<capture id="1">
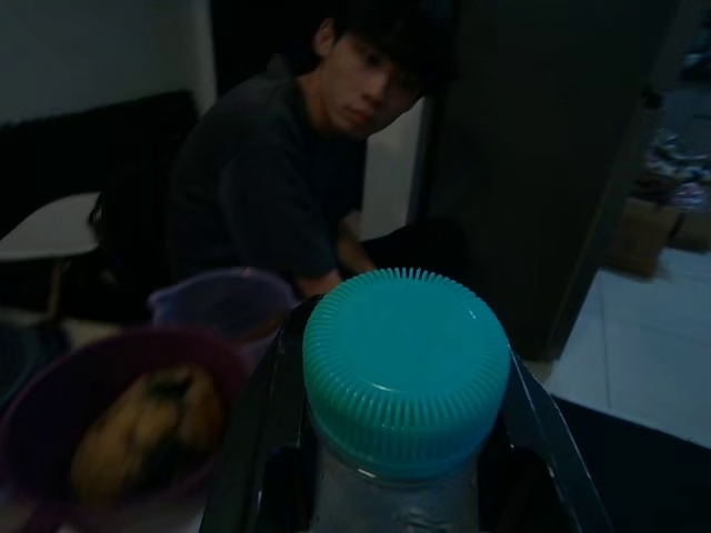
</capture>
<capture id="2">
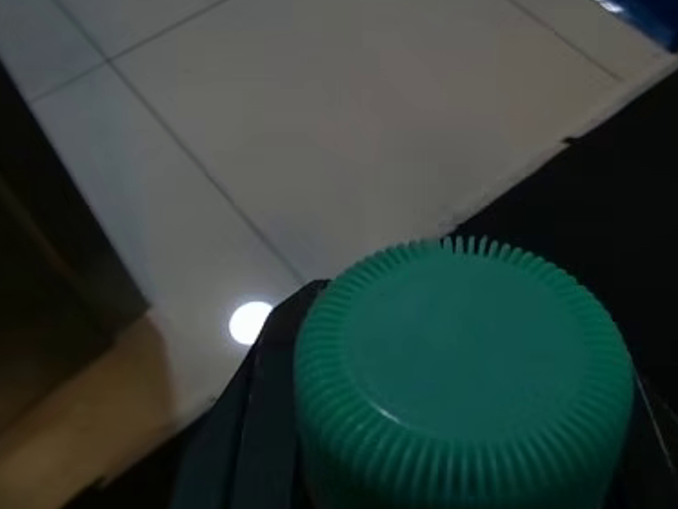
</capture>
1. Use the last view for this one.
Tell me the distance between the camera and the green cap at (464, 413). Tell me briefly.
Depth: 62 mm.
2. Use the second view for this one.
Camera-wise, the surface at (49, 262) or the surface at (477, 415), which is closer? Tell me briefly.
The surface at (477, 415) is closest.
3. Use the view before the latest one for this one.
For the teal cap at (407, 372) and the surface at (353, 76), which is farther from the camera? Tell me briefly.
The surface at (353, 76) is deeper.
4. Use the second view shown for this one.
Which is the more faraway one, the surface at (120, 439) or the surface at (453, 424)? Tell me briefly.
The surface at (120, 439), it's more distant.
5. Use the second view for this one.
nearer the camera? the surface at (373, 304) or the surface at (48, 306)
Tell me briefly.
Should be the surface at (373, 304).
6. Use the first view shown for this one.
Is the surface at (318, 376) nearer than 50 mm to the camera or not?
nope
